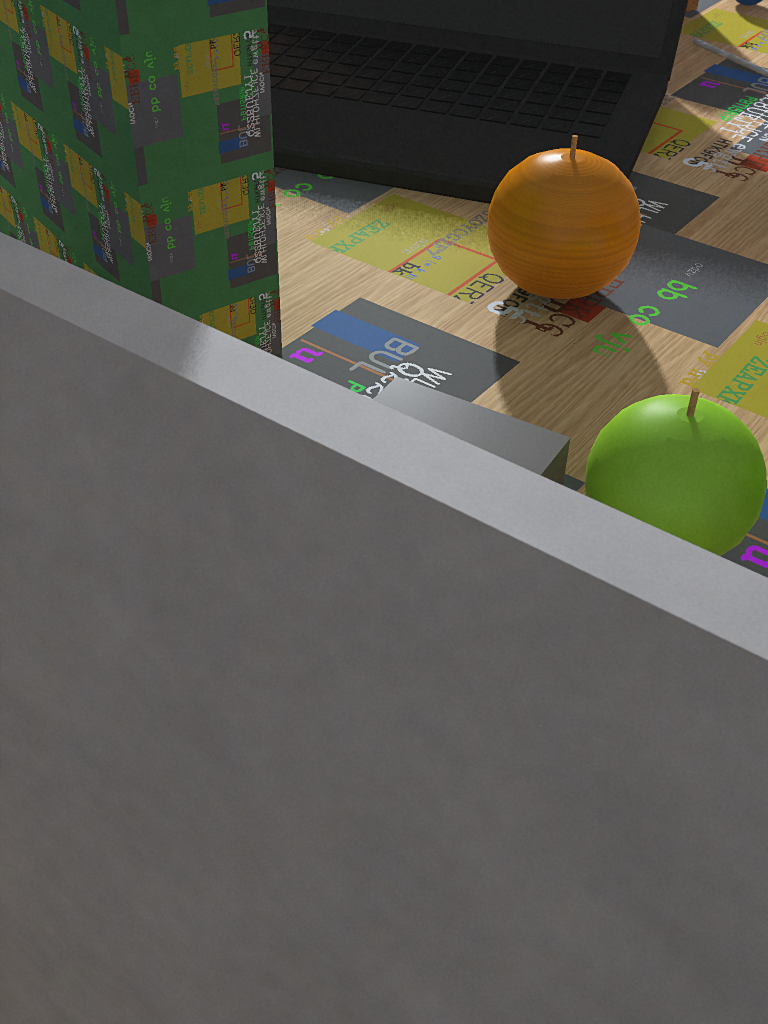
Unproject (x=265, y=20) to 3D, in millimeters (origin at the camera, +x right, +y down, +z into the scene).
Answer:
(-40, -166, 386)

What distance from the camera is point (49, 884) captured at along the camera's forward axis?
0.552 metres

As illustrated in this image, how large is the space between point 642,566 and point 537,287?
1.103 ft

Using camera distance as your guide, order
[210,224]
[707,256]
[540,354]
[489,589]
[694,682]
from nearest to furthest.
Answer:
[694,682]
[489,589]
[210,224]
[540,354]
[707,256]

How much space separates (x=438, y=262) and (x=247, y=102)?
7.77 inches

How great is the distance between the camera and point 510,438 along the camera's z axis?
0.406 m

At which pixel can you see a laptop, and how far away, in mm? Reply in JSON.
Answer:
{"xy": [463, 86], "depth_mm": 731}

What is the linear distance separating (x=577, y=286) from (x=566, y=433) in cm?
9.2

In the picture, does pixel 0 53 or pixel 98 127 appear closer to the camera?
pixel 98 127

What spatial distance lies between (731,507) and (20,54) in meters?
0.312

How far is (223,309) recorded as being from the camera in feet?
1.450

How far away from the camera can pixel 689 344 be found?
0.526m

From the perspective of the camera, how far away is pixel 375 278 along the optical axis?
1.860 ft

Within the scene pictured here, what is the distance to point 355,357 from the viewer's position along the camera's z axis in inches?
20.17

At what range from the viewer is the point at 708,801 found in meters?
0.230

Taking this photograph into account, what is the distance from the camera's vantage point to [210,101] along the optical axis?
1.279 ft

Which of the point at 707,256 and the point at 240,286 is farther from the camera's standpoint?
the point at 707,256

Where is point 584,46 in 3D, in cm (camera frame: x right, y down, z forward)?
(13.5, -31.4, 76.8)
